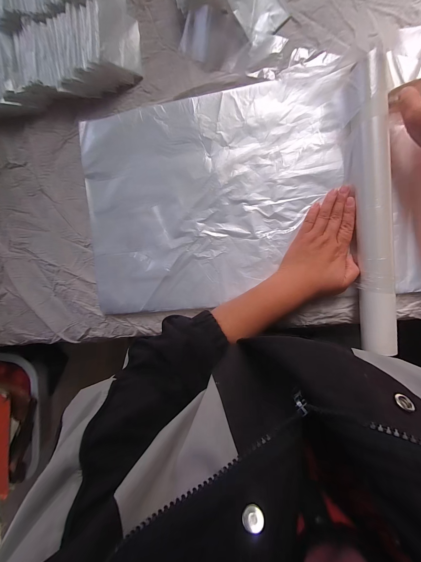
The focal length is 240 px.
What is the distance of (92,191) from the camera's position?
38.0cm

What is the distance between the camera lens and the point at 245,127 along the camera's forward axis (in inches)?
13.57

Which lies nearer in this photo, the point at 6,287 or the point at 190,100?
the point at 190,100

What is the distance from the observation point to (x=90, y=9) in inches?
13.13

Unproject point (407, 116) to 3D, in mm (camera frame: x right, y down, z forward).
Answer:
(225, -187, 271)

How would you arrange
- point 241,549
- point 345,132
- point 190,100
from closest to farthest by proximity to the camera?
point 241,549 → point 345,132 → point 190,100

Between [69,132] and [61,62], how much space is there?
0.088m

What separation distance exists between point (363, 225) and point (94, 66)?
1.428ft

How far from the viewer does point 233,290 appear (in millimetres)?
356

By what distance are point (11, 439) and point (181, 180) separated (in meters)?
0.594

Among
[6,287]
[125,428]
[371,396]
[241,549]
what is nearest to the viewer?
[241,549]

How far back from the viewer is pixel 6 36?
35.5cm

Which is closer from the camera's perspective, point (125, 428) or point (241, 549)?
point (241, 549)

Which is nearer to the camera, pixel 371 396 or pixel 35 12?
pixel 371 396

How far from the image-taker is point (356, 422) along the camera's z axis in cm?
13.2

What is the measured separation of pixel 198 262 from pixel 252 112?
22.8 cm

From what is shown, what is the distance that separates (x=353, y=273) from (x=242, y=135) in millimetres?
248

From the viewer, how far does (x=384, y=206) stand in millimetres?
294

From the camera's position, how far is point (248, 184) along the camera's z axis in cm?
34.7

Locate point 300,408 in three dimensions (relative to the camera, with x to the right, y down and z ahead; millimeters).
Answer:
(61, 87, 162)

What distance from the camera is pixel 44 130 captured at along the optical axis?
402 mm

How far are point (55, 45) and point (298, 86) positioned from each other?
0.352 m

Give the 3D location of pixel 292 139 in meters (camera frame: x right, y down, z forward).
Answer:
(0.115, -0.199, 0.335)
